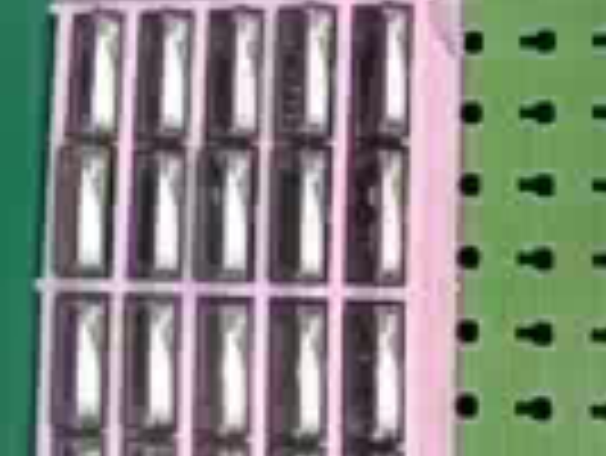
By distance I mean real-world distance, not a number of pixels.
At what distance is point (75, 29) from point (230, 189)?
0.14 m

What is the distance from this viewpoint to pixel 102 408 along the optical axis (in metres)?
0.56

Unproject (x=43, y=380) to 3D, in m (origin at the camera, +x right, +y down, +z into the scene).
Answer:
(-0.144, 0.085, 0.579)

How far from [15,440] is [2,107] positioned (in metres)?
0.18

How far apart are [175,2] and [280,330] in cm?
19.6

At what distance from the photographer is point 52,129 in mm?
587

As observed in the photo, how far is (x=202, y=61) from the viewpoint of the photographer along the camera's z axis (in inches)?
22.02

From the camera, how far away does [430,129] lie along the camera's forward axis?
554mm

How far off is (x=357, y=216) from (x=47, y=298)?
0.18 metres

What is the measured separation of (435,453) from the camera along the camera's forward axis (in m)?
0.58

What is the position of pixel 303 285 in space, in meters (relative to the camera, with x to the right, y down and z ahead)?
(0.002, 0.030, 0.536)

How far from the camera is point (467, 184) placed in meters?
0.68

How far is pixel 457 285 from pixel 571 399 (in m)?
0.11

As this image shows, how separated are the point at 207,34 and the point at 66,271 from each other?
156 millimetres

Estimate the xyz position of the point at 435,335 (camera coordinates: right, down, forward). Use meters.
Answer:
(0.079, 0.063, 0.580)

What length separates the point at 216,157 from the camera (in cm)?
55.5

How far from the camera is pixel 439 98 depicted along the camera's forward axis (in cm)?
59.4

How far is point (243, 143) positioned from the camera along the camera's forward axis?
1.810 ft
